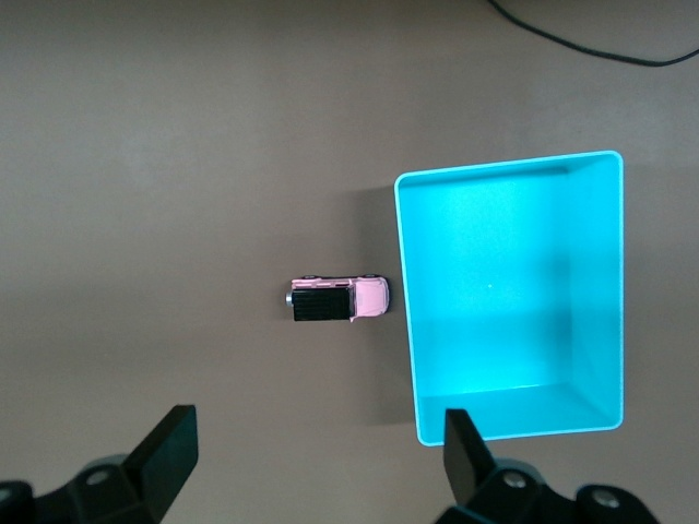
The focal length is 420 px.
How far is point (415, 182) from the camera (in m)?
0.53
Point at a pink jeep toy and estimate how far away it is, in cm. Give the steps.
Position in the image: (317, 297)
Edge pixels: (286, 298), (388, 297)
Size in pixels = sqrt((388 - 286)^2 + (298 - 297)^2) = 102 px
True size ≈ 13.2 cm
Depth = focal length * true size / size in pixels = 420 * 13.2 / 102 = 54.4 cm
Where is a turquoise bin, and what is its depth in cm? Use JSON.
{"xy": [513, 245], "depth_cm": 55.6}
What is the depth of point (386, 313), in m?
0.58
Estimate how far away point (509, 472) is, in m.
0.11
